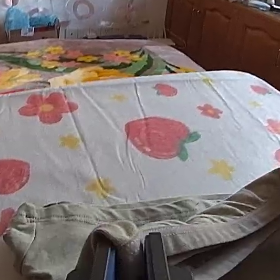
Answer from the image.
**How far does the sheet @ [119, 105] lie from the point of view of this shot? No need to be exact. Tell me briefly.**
Maybe 0.4 m.

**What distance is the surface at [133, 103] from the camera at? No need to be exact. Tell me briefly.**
Its depth is about 0.4 m.

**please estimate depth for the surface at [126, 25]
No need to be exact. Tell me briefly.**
Approximately 2.1 m.

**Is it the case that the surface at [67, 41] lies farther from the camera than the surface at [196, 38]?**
No

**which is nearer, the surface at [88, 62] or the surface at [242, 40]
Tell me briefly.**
The surface at [88, 62], it seems.

